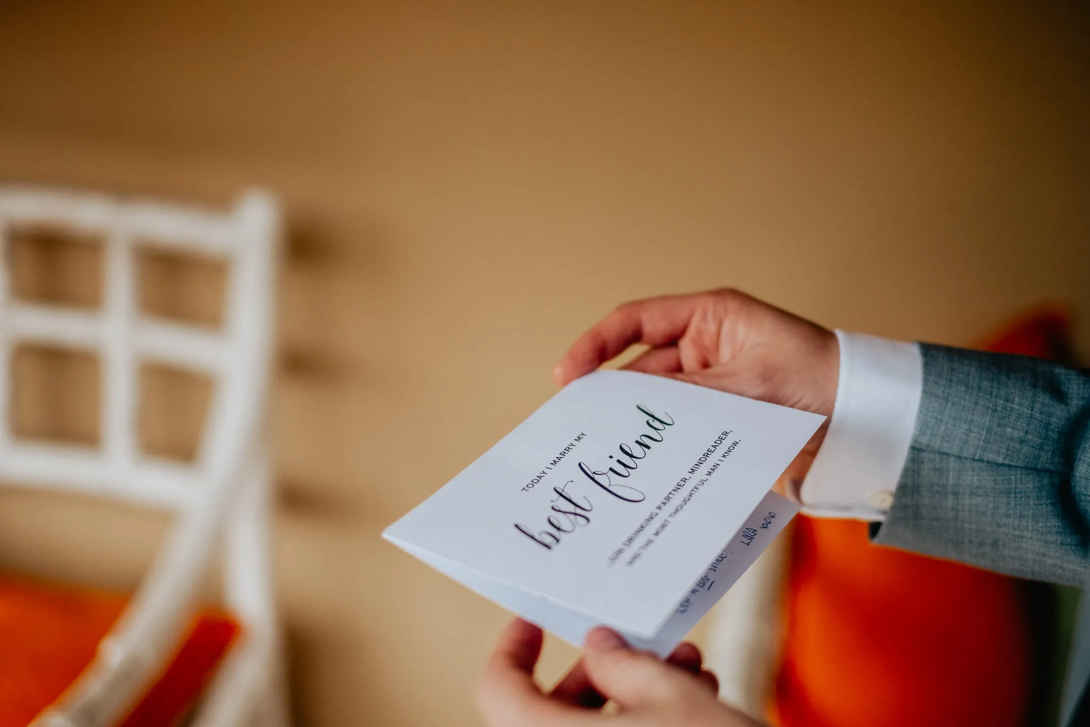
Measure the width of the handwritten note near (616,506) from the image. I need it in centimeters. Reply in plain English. The handwritten note near (616,506) measures 9.2 centimeters across.
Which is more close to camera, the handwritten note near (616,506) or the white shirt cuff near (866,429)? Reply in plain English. Between the white shirt cuff near (866,429) and the handwritten note near (616,506), the nearer to the camera turns out to be the handwritten note.
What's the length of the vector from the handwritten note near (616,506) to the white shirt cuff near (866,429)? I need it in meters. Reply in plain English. The handwritten note near (616,506) and the white shirt cuff near (866,429) sit about 0.143 meters from each other.
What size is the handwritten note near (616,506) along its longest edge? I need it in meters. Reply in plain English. The true length of the handwritten note near (616,506), not its pixel size, is 0.147 meters.
